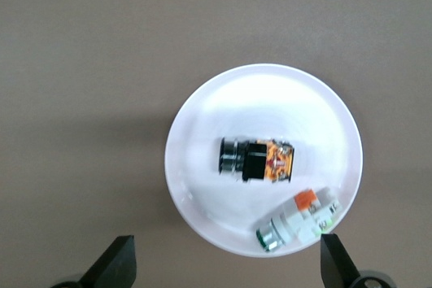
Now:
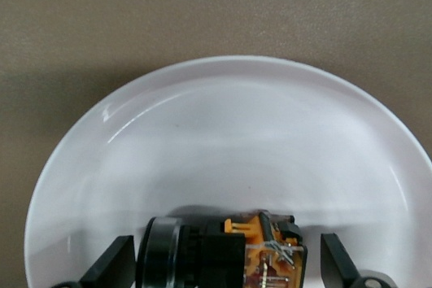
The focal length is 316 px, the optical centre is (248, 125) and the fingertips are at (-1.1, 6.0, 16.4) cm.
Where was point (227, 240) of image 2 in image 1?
[258, 145]
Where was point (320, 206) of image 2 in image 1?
[301, 137]
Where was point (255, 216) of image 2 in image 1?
[270, 140]
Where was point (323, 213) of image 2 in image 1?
[303, 141]
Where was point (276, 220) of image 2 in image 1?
[280, 141]
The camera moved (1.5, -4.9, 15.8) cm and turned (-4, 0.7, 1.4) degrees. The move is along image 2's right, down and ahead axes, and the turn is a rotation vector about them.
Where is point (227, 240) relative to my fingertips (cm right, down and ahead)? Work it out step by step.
Match in image 1: (258, 145)
Lens distortion: small
With the camera's turn undone = (258, 145) rotated by (4, -0.7, -1.4) degrees = (254, 123)
Shift in y = 123 - 240 = -117 px
Pixels from centre = 123 - 125 = -2 px
Depth = (focal length * move down - pixels from centre * move ahead) / shift = (316 * (-4.9) - (-2) * 15.8) / (-117) = (-1548.4 - (-31.6)) / (-117) = -1516.8 / (-117) = 13.0 cm
Right of the camera = (x - centre x) * depth / focal length = (227 - 248) * 13.0 / 316 = -0.9 cm
Down from the camera = (y - centre y) * depth / focal length = (240 - 125) * 13.0 / 316 = 4.7 cm
Offset = (right, down, depth) - fingertips = (-0.9, 4.7, 13.0) - (-1.1, 6.0, 16.4) = (0.2, -1.3, -3.4) cm
Between the fingers? maybe
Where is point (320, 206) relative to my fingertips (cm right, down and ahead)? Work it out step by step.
Match in image 1: (301, 137)
Lens distortion: small
With the camera's turn undone = (301, 137) rotated by (4, -0.7, -1.4) degrees = (297, 114)
Shift in y = 114 - 206 = -92 px
Pixels from centre = 114 - 125 = -11 px
Depth = (focal length * move down - pixels from centre * move ahead) / shift = (316 * (-4.9) - (-11) * 15.8) / (-92) = (-1548.4 - (-173.8)) / (-92) = -1374.6 / (-92) = 14.9 cm
Right of the camera = (x - centre x) * depth / focal length = (320 - 248) * 14.9 / 316 = 3.4 cm
Down from the camera = (y - centre y) * depth / focal length = (206 - 125) * 14.9 / 316 = 3.8 cm
Offset = (right, down, depth) - fingertips = (3.4, 3.8, 14.9) - (-1.1, 6.0, 16.4) = (4.5, -2.2, -1.5) cm
Between the fingers? no
